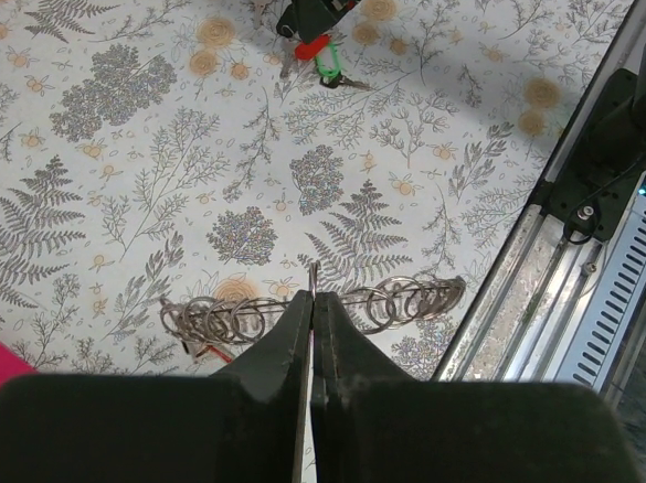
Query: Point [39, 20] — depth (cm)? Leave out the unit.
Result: 44.6
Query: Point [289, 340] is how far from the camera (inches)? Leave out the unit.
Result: 3.8
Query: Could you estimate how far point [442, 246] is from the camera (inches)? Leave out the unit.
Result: 16.0
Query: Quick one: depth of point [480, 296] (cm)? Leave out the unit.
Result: 39.7
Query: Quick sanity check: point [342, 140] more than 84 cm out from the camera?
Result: No.
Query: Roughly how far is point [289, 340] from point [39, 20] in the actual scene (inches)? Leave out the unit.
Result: 20.5
